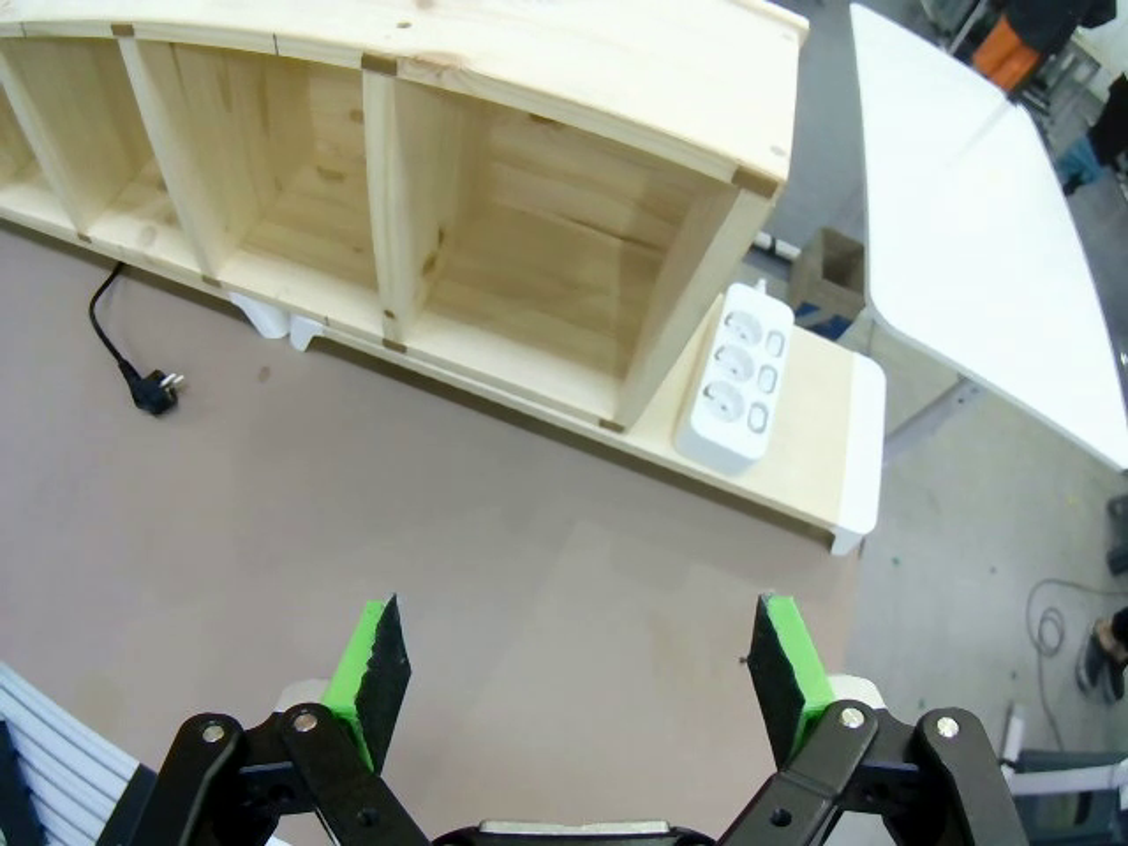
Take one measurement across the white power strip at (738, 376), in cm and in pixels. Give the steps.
Real size ~ 7.3 cm
Opposite edges: (700, 363), (779, 390)
Size in pixels = sqrt((779 - 700)**2 + (390 - 363)**2) = 83 px
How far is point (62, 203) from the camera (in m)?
0.45
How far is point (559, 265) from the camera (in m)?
0.56
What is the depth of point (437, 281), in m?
0.53
